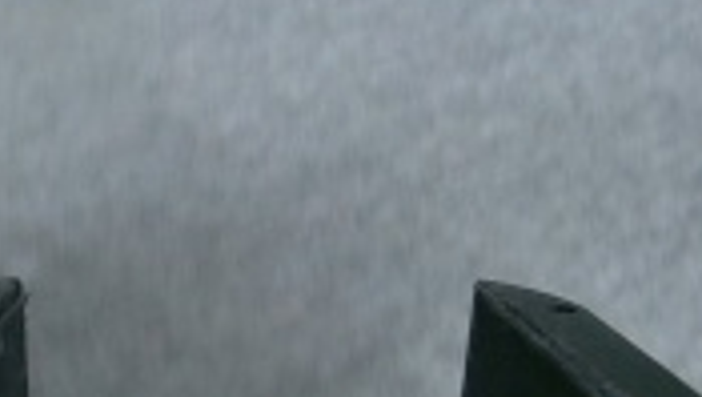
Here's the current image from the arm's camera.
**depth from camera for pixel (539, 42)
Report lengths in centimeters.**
roughly 19.0 centimeters

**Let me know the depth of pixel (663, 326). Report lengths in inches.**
roughly 6.7 inches

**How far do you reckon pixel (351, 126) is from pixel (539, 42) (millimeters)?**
roughly 49 millimeters

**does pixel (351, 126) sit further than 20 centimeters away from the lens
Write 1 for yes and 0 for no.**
0

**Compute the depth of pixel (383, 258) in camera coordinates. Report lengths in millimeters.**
roughly 150 millimeters

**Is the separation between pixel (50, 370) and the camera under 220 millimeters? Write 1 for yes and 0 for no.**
1

